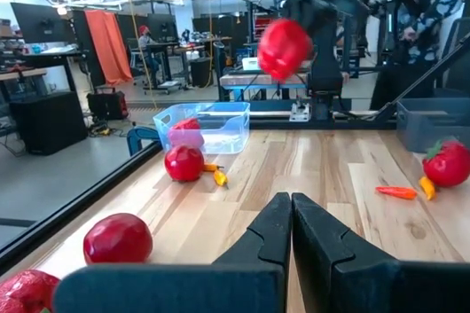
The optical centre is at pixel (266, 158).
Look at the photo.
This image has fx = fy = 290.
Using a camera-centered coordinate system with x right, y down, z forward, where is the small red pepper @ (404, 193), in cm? [20.4, 5.3, 42.1]
